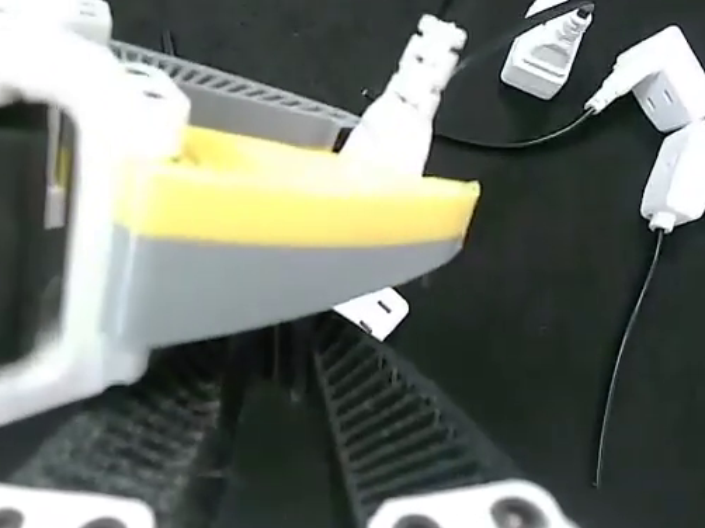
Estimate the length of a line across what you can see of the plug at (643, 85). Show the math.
Real size ≈ 4.6 cm
Opposite edges: (625, 53), (669, 131)
Size in pixels = sqrt((669 - 625)^2 + (131 - 53)^2) = 90 px
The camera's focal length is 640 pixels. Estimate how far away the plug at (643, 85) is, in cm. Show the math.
Depth = focal length * real size / size in pixels = 640 * 4.6 / 90 = 32.7 cm
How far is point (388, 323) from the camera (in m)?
0.288
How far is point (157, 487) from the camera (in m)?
0.082
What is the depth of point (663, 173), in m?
0.317
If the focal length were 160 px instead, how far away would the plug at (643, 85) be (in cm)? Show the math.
Depth = focal length * real size / size in pixels = 160 * 4.6 / 90 = 8.2 cm
